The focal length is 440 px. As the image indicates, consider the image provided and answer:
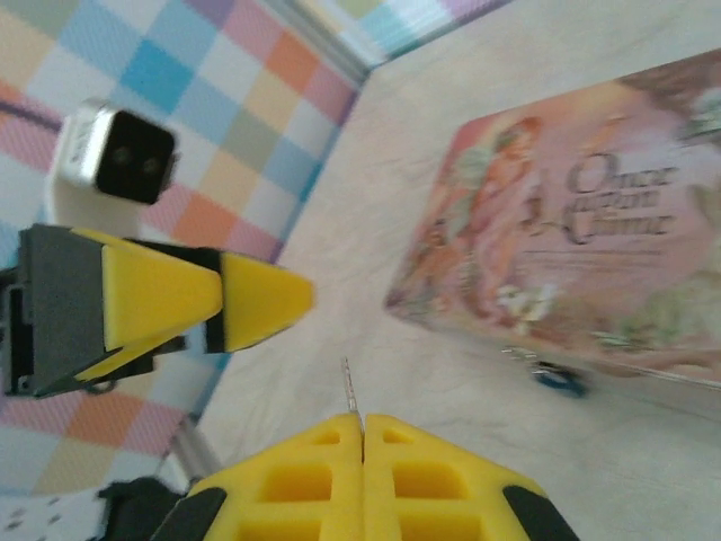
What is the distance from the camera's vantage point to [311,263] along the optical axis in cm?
66.4

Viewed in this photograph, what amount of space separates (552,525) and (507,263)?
0.761 ft

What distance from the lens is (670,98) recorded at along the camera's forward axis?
0.777 ft

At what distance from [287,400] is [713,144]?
0.48 meters

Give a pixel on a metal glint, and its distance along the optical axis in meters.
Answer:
[560,380], 0.262 meters

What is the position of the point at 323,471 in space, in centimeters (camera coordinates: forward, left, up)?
(7.1, 0.5, -3.2)

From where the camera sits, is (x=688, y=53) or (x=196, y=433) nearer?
(x=688, y=53)

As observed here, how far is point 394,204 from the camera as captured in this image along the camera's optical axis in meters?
0.56

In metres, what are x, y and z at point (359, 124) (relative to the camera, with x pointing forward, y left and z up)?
(0.760, -0.008, 0.254)

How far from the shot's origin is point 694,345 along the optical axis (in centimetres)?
18.0

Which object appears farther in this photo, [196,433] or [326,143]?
[326,143]

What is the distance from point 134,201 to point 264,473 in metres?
0.19

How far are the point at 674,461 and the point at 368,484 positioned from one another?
0.826ft

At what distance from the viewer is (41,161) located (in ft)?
2.05

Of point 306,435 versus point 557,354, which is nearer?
point 306,435

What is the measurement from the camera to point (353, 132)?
0.77 m

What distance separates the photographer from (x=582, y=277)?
231 mm

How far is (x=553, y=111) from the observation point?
11.80 inches

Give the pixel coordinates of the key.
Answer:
(350, 390)
